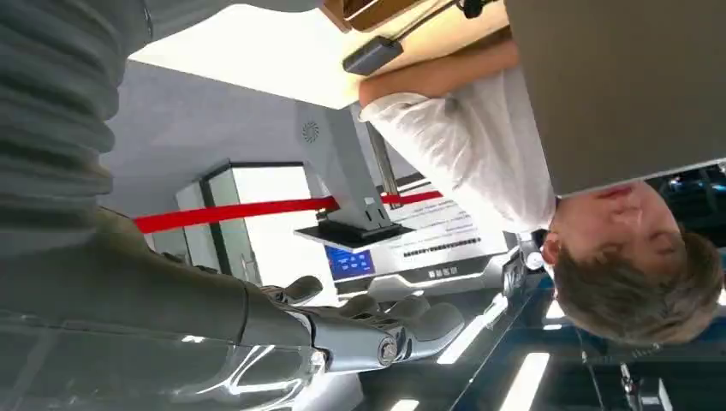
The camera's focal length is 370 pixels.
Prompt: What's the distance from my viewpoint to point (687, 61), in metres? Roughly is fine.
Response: It's roughly 0.26 m from the lens.

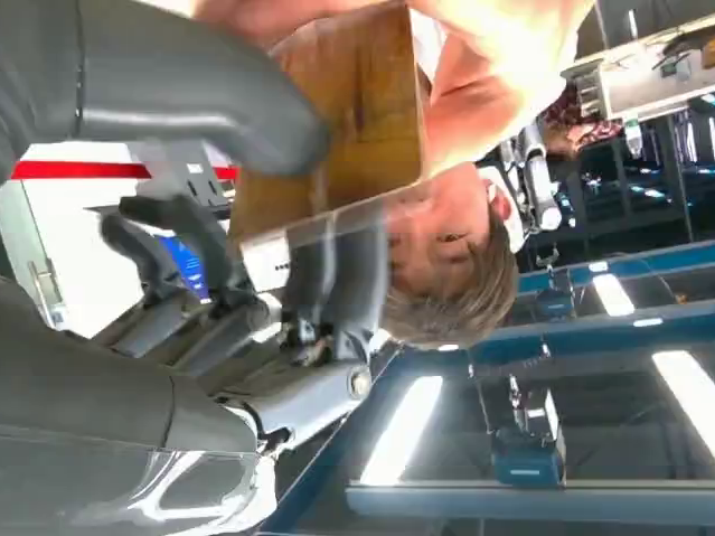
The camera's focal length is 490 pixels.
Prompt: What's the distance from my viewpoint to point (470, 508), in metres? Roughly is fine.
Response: It's roughly 2.42 m from the lens.

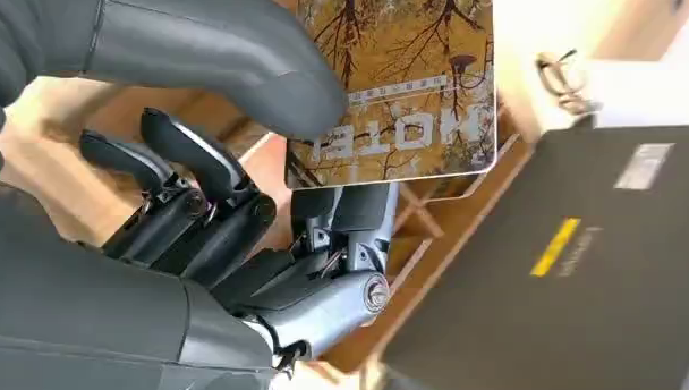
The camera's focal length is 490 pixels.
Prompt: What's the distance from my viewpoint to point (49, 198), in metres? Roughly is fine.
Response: It's roughly 0.27 m from the lens.

